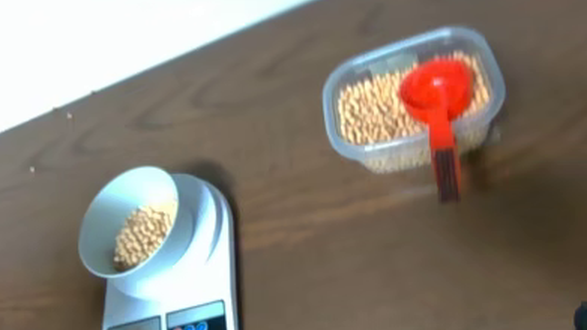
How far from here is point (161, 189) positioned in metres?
0.524

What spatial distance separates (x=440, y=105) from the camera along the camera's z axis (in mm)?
425

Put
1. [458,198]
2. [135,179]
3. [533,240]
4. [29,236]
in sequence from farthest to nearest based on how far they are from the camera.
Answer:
[29,236] > [135,179] > [458,198] > [533,240]

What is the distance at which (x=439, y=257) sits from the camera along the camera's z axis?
0.427 meters

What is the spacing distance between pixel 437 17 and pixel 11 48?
57.9 centimetres

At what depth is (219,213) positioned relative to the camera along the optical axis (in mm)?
515

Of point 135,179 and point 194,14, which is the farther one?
point 194,14

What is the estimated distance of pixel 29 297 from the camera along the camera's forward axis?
1.988 ft

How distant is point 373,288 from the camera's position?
436 mm

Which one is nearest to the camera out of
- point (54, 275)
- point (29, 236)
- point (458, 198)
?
point (458, 198)

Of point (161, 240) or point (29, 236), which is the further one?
point (29, 236)

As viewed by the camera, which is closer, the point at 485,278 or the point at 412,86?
the point at 485,278

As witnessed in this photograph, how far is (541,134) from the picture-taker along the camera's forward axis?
448 millimetres

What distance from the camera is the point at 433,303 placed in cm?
40.7

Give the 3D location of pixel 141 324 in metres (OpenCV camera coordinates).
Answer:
(-0.153, 0.163, 0.491)

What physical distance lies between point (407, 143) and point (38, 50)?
22.21 inches

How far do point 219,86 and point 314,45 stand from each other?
0.453 ft

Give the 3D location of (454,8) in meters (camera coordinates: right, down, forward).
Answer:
(0.188, -0.182, 0.572)

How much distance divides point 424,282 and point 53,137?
612 mm

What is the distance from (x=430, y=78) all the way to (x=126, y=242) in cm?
34.6

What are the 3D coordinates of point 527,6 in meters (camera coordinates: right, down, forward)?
(0.256, -0.172, 0.530)

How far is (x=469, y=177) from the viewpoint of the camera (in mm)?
454

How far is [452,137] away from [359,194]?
0.422 feet
